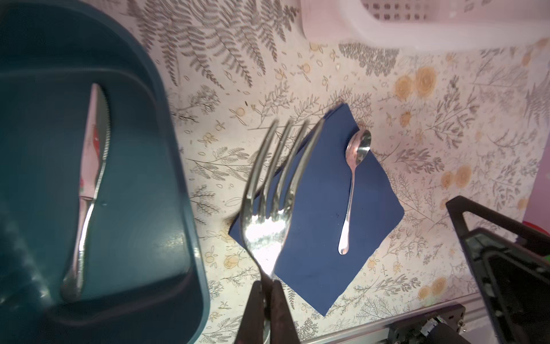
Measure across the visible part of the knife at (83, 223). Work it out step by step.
True size: about 18.7 cm
Endpoints: (71, 301), (104, 93)
Size in pixels = sqrt((104 - 71)^2 + (301 - 93)^2) = 211 px
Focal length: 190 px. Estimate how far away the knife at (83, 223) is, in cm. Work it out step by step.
Distance = focal length * true size / size in pixels = 190 * 18.7 / 211 = 16.8 cm
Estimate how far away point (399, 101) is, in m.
0.263
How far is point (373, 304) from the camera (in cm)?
32.8
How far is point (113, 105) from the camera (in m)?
0.167
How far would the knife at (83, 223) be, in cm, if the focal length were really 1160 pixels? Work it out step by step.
Distance = focal length * true size / size in pixels = 1160 * 18.7 / 211 = 102.8 cm
